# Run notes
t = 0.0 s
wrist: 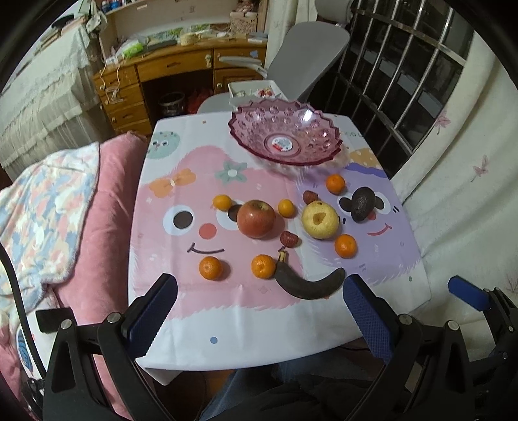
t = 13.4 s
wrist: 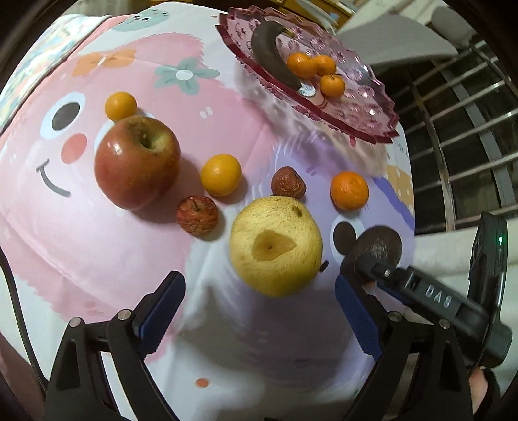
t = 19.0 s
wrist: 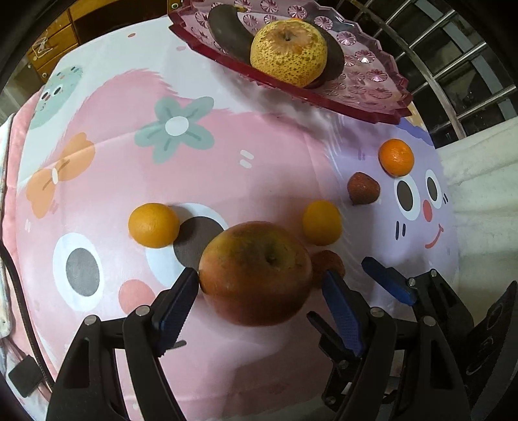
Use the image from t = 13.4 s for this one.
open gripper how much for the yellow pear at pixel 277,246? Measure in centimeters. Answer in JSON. {"value_cm": 6.1}
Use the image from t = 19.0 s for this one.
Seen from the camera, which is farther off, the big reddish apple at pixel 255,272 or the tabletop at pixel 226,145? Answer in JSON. {"value": "tabletop"}
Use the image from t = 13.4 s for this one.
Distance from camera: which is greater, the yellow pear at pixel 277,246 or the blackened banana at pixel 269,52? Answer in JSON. {"value": "blackened banana"}
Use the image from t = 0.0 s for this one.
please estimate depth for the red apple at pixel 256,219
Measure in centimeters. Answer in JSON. {"value_cm": 32.6}
